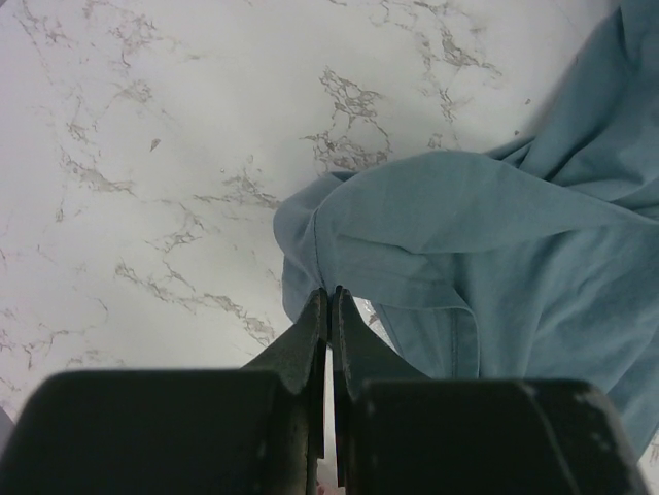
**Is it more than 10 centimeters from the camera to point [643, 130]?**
Yes.

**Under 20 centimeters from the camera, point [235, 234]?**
No.

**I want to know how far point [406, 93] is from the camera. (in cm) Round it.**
30 centimeters.

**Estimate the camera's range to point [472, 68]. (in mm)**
289 millimeters.

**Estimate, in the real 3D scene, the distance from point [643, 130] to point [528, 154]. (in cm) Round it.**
7 centimeters.

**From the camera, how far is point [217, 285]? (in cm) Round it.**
34 centimeters.

